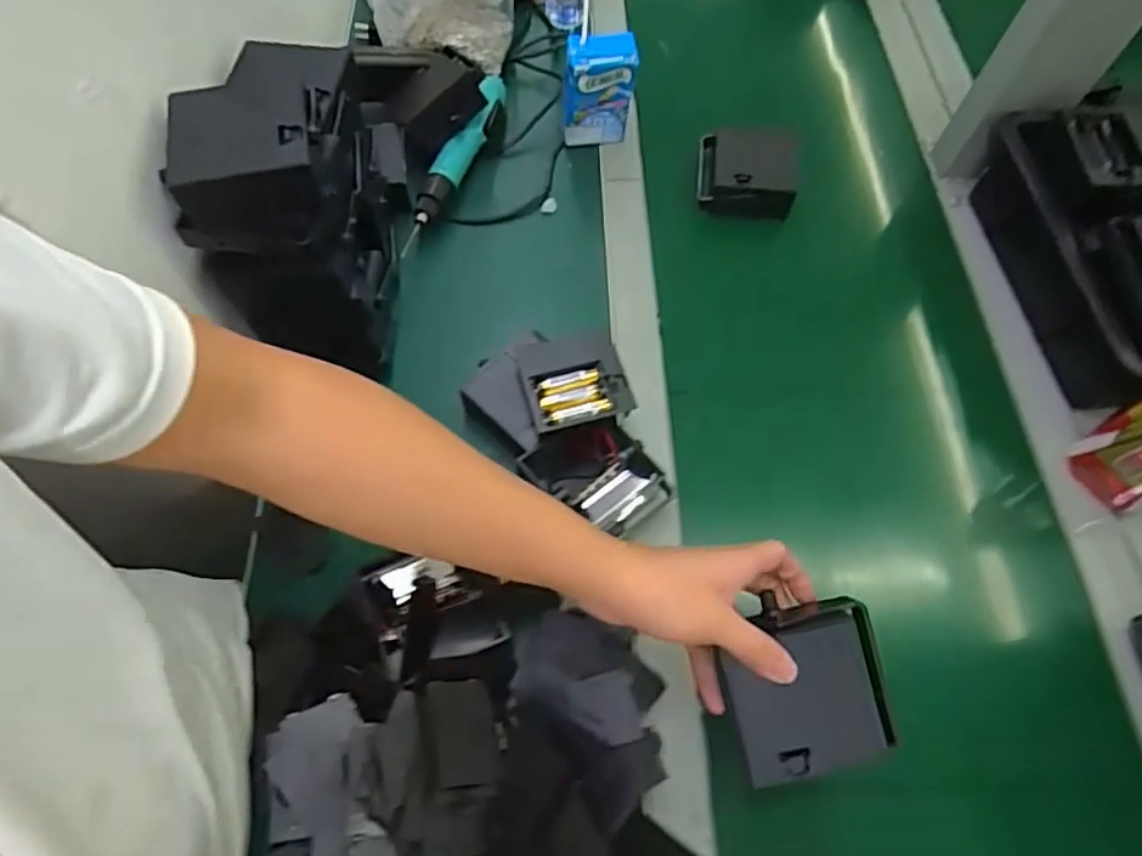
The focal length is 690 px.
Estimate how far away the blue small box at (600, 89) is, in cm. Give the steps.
Edge pixels: (603, 34), (597, 146)
True span ≈ 11.4 cm
Span in pixels = √((603 − 597)² + (146 − 34)²) = 112 px
Depth = focal length × true span ÷ span in pixels = 690 × 11.4 ÷ 112 = 70.2 cm
